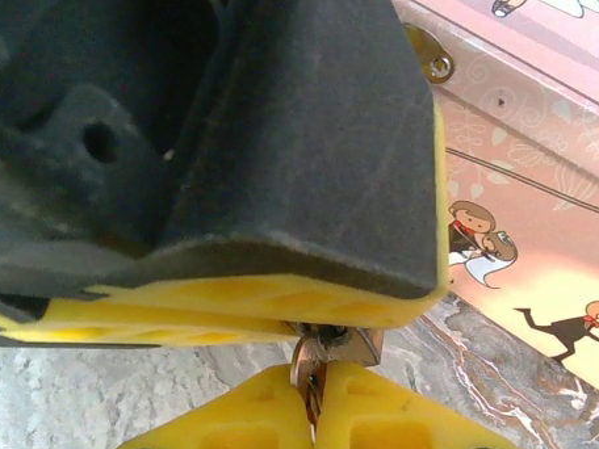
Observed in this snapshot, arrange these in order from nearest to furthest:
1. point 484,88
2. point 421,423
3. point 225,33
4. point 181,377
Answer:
point 225,33 < point 421,423 < point 484,88 < point 181,377

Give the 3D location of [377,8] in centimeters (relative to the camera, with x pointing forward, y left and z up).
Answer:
(6.6, -1.0, 2.8)

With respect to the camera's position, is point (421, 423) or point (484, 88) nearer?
point (421, 423)

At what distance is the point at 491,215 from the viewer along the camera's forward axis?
0.478 feet

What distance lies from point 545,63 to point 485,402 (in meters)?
0.101

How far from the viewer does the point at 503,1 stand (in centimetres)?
13.5

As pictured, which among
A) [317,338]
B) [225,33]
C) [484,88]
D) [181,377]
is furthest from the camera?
[181,377]

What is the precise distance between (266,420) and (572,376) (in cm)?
14.0

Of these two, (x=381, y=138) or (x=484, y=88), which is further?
(x=484, y=88)

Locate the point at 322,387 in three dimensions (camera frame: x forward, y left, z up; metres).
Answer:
(0.084, -0.004, -0.026)

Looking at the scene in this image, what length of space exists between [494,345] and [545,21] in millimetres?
102

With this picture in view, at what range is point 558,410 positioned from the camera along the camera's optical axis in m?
0.163

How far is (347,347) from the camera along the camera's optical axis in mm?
97

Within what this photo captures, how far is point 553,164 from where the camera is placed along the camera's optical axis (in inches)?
4.93

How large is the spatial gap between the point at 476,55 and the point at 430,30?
0.013 metres

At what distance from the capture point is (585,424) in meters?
0.162

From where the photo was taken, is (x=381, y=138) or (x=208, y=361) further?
(x=208, y=361)

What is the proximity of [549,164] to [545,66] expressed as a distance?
2.4 cm

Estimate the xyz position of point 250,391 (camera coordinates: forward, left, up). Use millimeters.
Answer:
(82, 8, -26)

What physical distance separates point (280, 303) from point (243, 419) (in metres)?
0.025

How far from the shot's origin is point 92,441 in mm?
129

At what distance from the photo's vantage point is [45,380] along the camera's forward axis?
0.443 ft

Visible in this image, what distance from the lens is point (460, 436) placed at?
0.067 meters
